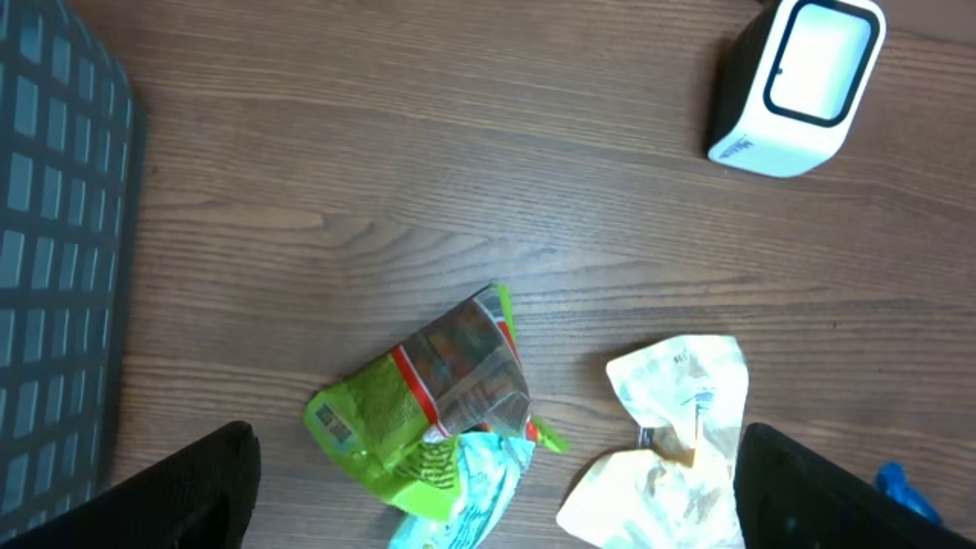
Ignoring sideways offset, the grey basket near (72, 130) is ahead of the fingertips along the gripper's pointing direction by 21.0 cm.
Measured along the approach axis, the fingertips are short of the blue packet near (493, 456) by 18.2 cm.
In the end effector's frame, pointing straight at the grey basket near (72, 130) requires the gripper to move up.
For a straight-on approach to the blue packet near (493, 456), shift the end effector 0.2 cm right and 19.0 cm down.
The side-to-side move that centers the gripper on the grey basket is 23.3 cm left.
